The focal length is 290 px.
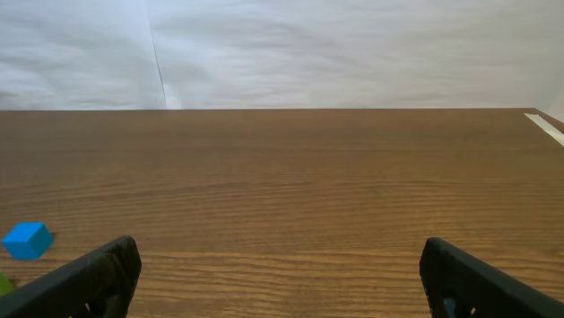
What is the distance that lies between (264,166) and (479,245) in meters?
0.287

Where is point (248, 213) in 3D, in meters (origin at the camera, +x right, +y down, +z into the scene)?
(-0.041, 0.067, 0.363)

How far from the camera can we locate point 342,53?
1.882 feet

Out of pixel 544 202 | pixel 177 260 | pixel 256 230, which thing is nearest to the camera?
pixel 177 260

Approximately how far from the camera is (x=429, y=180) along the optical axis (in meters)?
0.422

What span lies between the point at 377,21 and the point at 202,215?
1.511ft

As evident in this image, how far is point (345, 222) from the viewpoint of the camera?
1.145ft

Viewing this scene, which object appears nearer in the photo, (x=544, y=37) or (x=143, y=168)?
(x=143, y=168)

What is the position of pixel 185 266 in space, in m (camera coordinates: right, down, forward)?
(-0.099, 0.109, 0.296)

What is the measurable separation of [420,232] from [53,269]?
0.394m

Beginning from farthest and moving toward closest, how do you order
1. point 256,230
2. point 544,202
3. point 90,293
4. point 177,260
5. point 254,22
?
point 254,22
point 544,202
point 256,230
point 177,260
point 90,293

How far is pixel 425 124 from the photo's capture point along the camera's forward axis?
576mm

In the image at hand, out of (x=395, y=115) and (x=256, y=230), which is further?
(x=395, y=115)

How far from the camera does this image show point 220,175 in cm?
43.2

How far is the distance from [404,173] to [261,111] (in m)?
0.319

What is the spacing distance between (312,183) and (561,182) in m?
0.352

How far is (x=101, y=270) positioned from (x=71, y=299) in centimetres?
1.1

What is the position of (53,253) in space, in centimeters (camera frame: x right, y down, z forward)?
(-24.4, 10.1, 30.7)

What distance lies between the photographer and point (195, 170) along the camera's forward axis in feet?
1.453

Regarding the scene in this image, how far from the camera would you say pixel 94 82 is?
0.600 metres

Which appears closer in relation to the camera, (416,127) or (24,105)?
(416,127)

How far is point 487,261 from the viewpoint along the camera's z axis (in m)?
0.300

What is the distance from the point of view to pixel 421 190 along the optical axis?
40.2 centimetres
